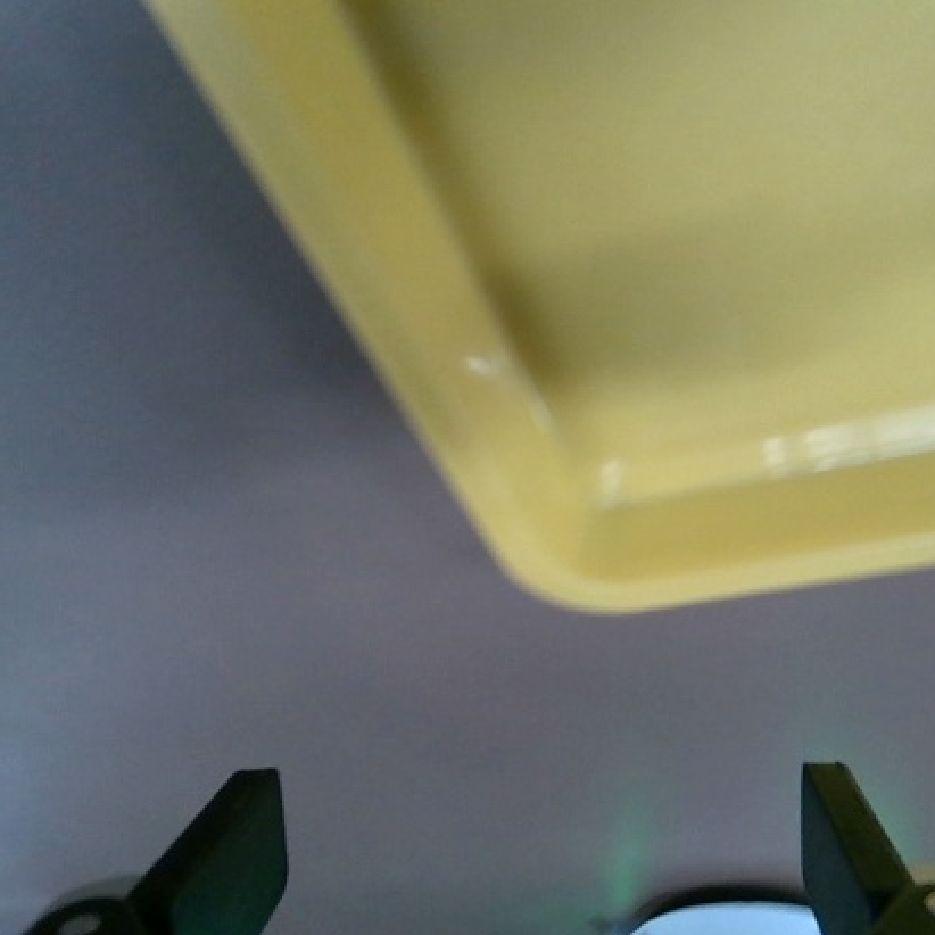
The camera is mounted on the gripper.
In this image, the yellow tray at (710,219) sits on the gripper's right.
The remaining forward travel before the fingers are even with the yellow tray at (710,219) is 7.9 cm.
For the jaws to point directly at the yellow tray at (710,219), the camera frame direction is up.
